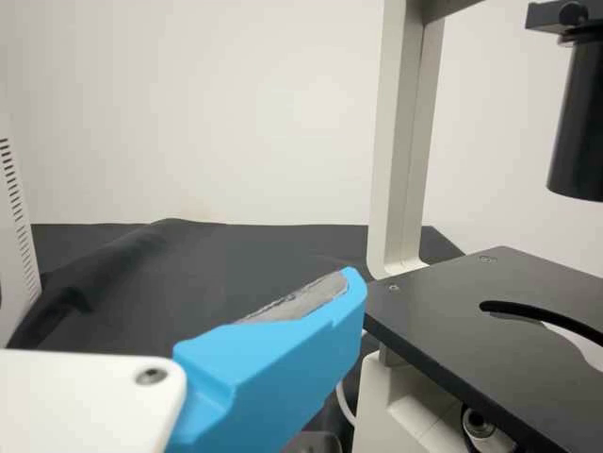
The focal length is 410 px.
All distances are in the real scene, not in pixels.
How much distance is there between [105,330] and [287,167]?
0.57 metres

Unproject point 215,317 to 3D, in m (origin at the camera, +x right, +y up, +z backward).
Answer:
(-0.127, -0.134, -0.600)

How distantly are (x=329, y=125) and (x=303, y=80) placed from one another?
0.376 ft

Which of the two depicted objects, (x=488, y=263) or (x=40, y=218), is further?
(x=40, y=218)

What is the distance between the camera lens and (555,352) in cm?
21.3

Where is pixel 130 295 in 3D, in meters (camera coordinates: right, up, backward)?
(-0.274, -0.112, -0.659)

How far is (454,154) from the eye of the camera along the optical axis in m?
0.96

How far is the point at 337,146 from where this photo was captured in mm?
983

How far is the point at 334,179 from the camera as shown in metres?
1.01

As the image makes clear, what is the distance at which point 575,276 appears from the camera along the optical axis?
30.0cm

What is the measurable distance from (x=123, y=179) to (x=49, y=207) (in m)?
0.22

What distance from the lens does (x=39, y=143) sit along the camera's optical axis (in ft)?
3.34

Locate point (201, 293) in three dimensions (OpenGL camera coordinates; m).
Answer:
(-0.164, -0.111, -0.669)

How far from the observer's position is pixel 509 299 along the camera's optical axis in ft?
0.88

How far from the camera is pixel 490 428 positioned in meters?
0.21

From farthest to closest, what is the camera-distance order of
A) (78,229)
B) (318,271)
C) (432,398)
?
(78,229)
(318,271)
(432,398)

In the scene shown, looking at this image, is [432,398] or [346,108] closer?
[432,398]

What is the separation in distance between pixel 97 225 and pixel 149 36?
0.48 meters

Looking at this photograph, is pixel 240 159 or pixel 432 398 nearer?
pixel 432 398

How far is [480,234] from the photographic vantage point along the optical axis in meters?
1.02

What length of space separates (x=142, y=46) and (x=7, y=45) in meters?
0.31

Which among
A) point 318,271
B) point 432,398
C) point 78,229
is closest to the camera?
point 432,398

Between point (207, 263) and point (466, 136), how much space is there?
64.4 centimetres
